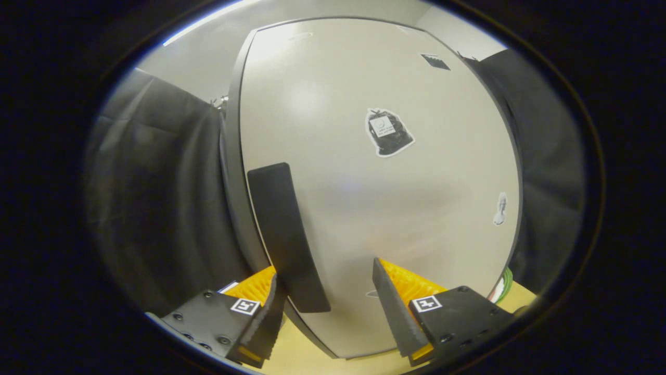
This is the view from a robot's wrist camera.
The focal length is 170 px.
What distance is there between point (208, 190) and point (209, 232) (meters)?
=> 0.228
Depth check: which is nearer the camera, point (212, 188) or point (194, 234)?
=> point (194, 234)
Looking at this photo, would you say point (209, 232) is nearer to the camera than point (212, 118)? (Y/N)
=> Y.
